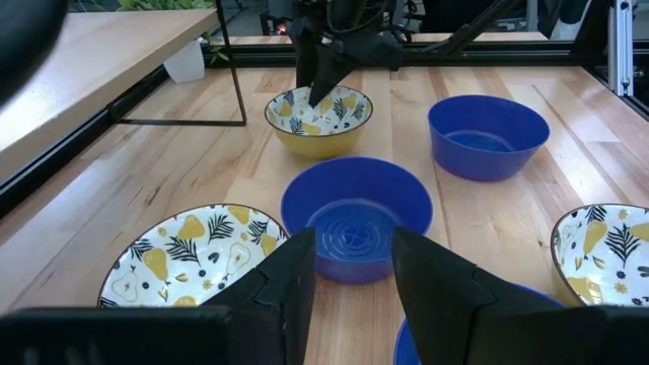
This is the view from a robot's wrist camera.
Input: Toward which side of the photo does the patterned bowl @ column 600, row 233 have to be moved to sit in line with the gripper?
Output: left
Input: What displacement of the pear-print bowl @ column 320, row 142, in camera-frame left/right, up/down and forward/back, would make it coincide with the patterned bowl @ column 600, row 233? Give it in centimetres. Count right and down and forward as positive.
Output: (20.5, 8.1, -11.2)
Input: Which side of the jaws is the blue bowl @ column 490, row 132 on in the picture, left or right?
Output: right
Input: Will moving the gripper forward by 50 centimetres overshoot the blue bowl @ column 490, row 132 at the fingertips?
Output: yes
Input: Toward the blue bowl @ column 490, row 132, does the patterned bowl @ column 600, row 233 need to move up or down in the image?
Output: up
